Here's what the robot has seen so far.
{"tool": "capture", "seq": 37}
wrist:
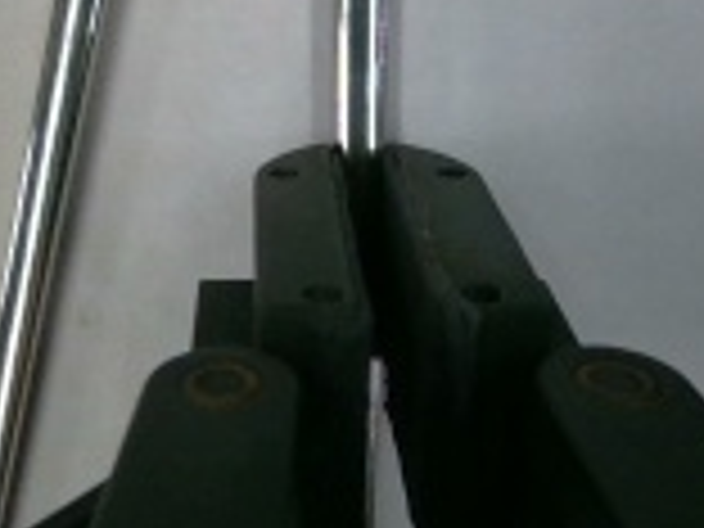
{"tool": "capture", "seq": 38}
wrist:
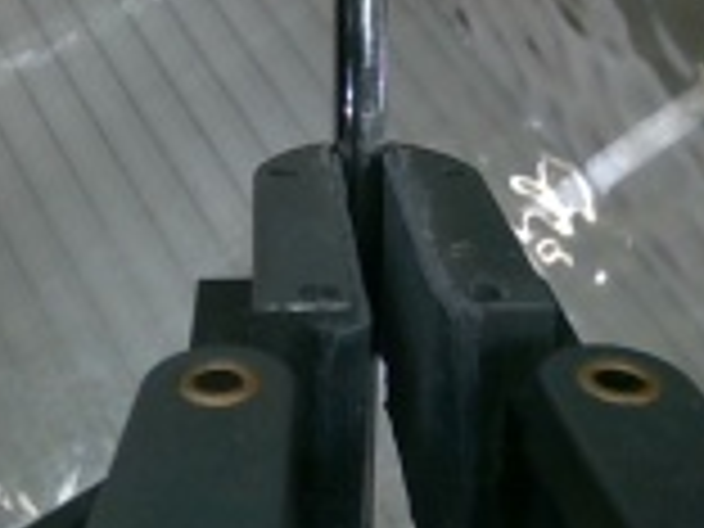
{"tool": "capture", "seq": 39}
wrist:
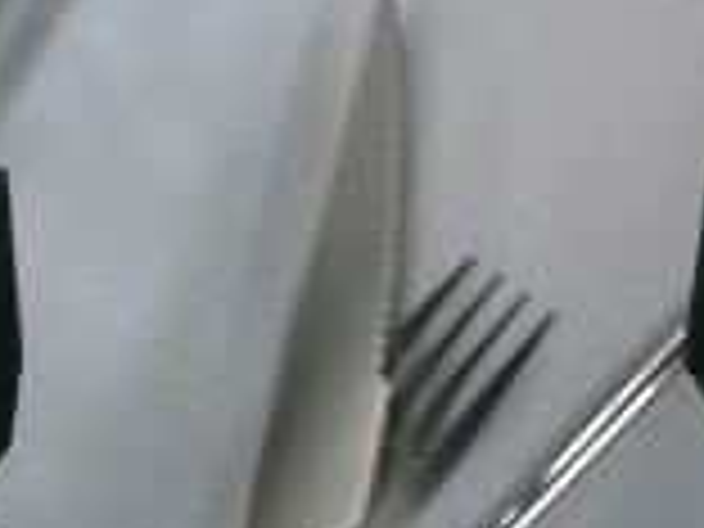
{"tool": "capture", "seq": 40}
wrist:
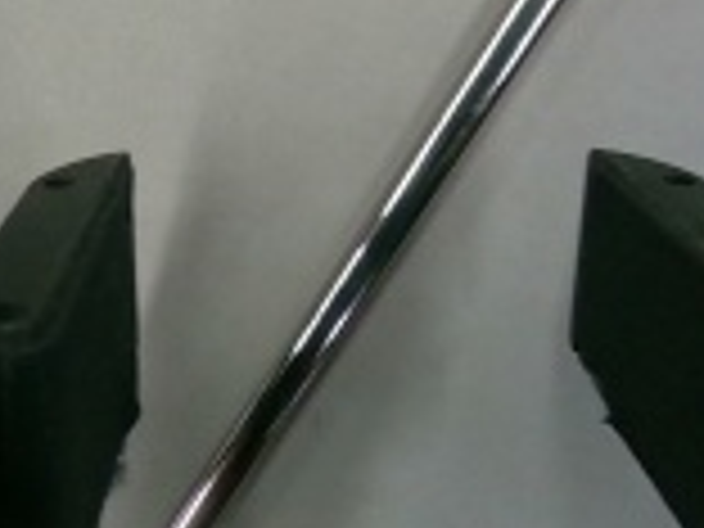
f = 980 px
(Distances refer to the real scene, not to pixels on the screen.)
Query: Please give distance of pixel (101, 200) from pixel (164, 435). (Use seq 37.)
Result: Approximately 2.1 in
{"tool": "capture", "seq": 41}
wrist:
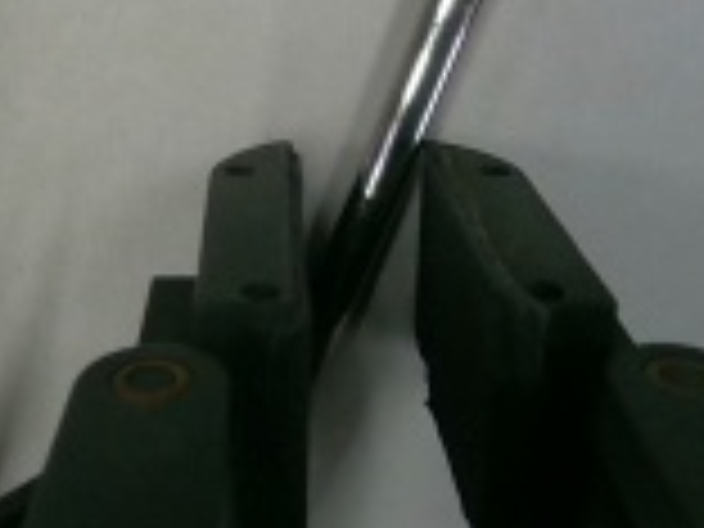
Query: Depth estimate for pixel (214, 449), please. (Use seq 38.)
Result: Approximately 2.4 in
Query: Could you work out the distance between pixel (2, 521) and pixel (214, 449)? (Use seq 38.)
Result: Approximately 6.1 in
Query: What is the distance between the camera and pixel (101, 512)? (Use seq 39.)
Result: Approximately 7.3 in
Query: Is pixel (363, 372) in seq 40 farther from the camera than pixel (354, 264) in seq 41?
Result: Yes
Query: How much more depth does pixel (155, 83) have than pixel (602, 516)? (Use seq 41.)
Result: Approximately 1.4 in
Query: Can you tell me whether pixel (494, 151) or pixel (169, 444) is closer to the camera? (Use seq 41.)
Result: Pixel (169, 444)
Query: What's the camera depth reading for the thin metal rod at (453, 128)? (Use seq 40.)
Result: Approximately 5.1 in
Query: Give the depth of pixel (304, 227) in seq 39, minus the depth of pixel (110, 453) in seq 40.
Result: 4.1 in
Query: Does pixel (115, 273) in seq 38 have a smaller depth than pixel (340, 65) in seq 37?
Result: No
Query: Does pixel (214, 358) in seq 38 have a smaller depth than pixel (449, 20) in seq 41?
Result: Yes
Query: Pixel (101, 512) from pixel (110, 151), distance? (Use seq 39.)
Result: Approximately 2.7 in
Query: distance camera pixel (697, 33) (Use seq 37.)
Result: Approximately 4.2 in
